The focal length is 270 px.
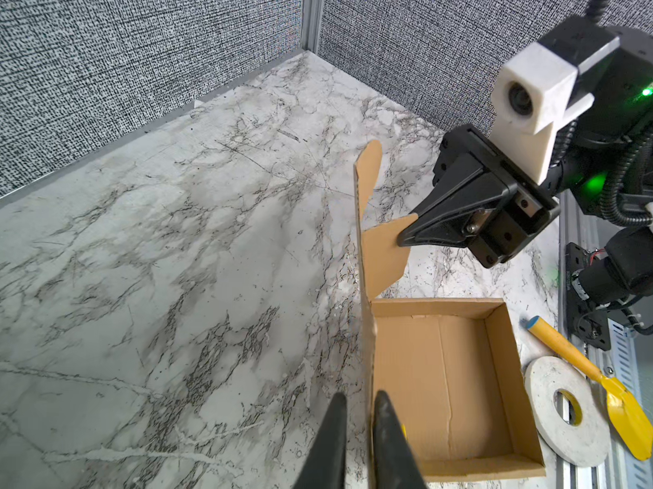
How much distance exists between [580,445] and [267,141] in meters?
0.610

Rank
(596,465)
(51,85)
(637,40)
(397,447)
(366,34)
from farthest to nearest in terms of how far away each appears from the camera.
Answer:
(366,34), (51,85), (596,465), (637,40), (397,447)

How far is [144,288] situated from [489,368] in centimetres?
41.7

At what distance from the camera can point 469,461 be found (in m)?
0.259

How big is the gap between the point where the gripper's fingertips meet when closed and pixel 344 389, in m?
0.238

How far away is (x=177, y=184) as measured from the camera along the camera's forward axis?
41.9cm

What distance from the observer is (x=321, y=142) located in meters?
0.526

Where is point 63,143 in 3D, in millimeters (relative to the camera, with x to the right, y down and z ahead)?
(-349, -127, 417)

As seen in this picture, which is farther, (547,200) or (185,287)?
(185,287)

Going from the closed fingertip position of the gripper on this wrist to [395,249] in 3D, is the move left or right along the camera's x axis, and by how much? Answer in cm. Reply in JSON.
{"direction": "right", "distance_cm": 4.4}

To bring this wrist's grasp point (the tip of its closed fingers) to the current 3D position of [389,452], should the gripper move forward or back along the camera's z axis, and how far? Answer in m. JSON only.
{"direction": "back", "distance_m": 0.028}

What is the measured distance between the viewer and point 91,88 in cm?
41.8

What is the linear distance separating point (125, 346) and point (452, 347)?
36.1cm

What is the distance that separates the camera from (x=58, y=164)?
0.423 meters

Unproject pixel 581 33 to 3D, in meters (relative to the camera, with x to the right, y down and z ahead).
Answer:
(0.127, -0.099, 0.125)

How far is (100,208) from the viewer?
38.0 cm

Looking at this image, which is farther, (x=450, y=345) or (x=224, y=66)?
(x=224, y=66)

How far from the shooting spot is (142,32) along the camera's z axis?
437mm

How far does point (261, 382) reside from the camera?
300 mm

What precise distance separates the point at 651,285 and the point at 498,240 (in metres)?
0.355

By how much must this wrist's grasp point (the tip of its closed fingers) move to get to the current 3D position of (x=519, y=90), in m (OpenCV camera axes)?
(0.096, -0.133, 0.048)

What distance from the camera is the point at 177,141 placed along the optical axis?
0.463 m

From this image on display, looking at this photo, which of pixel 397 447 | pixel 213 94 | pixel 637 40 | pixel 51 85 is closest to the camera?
pixel 397 447

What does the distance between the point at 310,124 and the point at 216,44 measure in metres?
0.212

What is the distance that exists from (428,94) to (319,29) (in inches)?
12.59

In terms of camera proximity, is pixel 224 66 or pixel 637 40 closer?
pixel 637 40

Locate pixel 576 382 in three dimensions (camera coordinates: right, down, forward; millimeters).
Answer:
(350, 181, 340)
